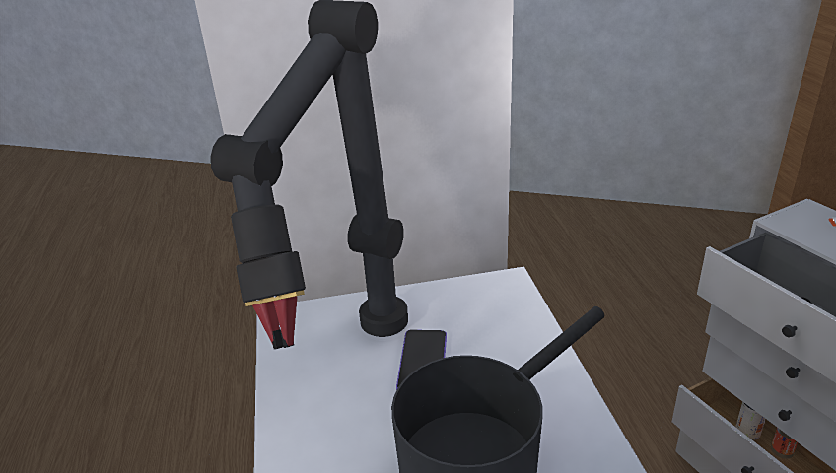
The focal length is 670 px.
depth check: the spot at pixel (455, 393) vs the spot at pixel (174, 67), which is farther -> the spot at pixel (174, 67)
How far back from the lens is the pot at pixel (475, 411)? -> about 1028 millimetres
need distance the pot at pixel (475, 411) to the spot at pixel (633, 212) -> about 2549 millimetres
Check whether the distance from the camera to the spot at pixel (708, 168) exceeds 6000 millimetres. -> no
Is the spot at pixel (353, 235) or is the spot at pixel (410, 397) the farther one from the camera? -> the spot at pixel (353, 235)
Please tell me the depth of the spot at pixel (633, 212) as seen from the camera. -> about 3347 millimetres
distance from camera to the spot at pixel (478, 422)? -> about 1014 millimetres
